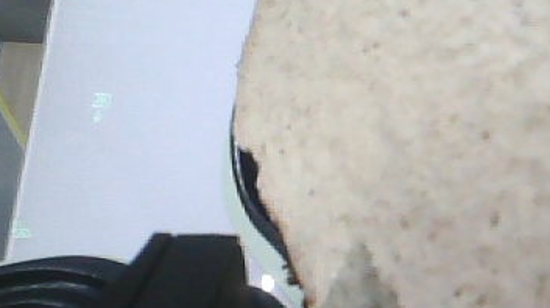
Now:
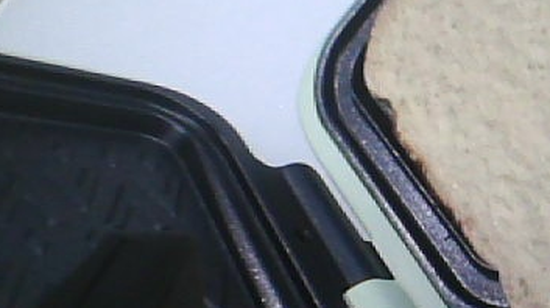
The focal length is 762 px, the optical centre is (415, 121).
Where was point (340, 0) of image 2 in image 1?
hidden
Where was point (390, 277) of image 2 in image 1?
out of view
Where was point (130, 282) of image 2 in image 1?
on the gripper
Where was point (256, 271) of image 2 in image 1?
out of view
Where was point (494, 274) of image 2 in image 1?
out of view
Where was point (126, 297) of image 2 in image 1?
on the gripper
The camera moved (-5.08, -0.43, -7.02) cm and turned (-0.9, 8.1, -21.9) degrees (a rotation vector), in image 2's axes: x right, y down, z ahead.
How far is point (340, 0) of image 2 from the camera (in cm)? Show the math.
Same point in image 1: hidden, so can't triangulate
Depth ≈ 35.8 cm
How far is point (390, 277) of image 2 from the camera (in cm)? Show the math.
Same point in image 1: out of view, so can't triangulate
Depth ≈ 23.2 cm
